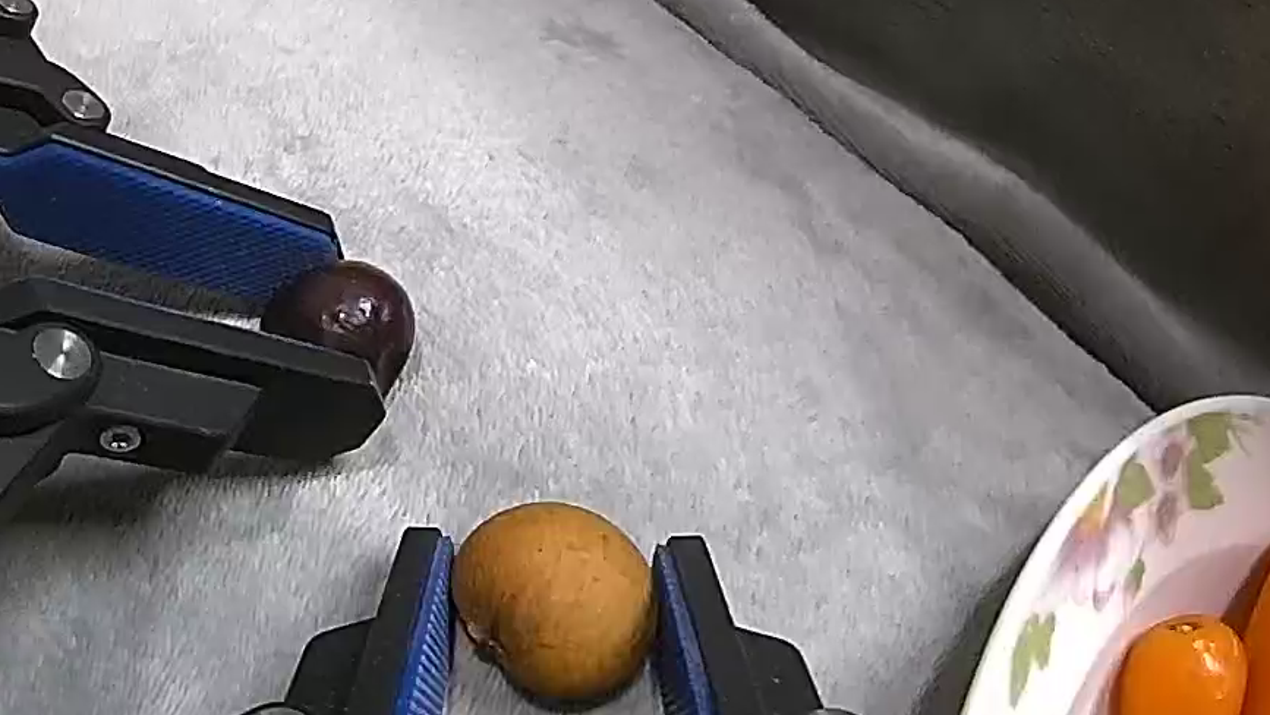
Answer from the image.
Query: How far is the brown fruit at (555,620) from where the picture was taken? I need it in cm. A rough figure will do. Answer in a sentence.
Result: Seen from the camera, the brown fruit at (555,620) lies at a depth of 11 cm.
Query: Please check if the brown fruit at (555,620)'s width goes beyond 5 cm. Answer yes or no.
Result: No
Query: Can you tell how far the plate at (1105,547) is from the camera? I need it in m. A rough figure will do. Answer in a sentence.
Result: The range from the camera to the plate at (1105,547) is 0.11 m.
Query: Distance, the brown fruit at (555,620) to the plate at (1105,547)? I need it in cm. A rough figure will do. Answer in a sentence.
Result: As the crow flies, the brown fruit at (555,620) to the plate at (1105,547) is 8 cm.
